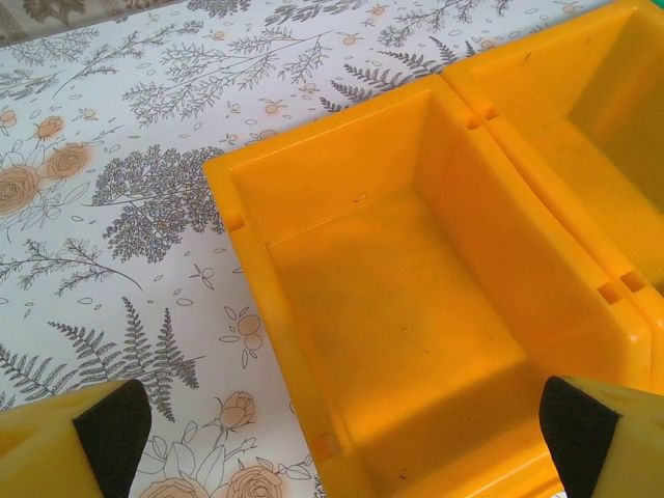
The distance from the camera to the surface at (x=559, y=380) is 87 mm.
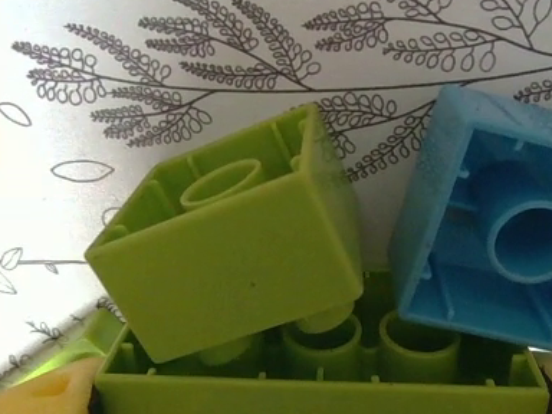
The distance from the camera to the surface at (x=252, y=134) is 91 mm.
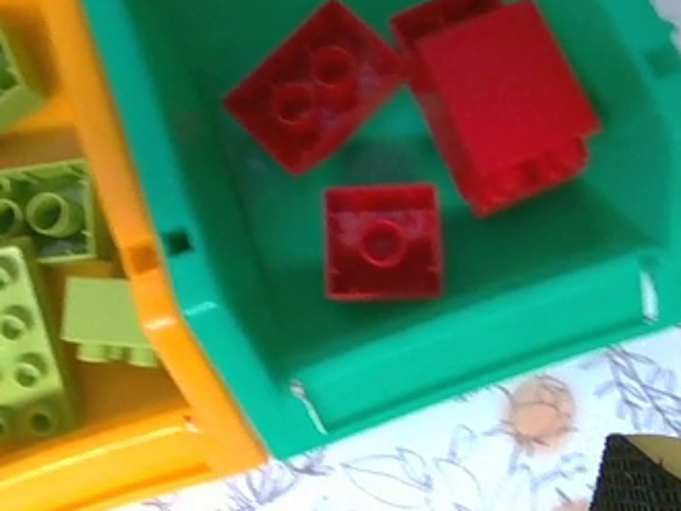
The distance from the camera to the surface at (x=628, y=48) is 179 mm.
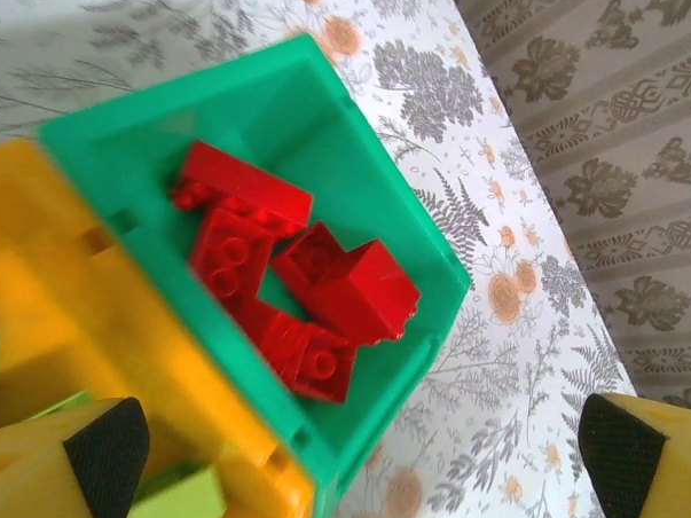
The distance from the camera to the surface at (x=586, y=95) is 447 mm.
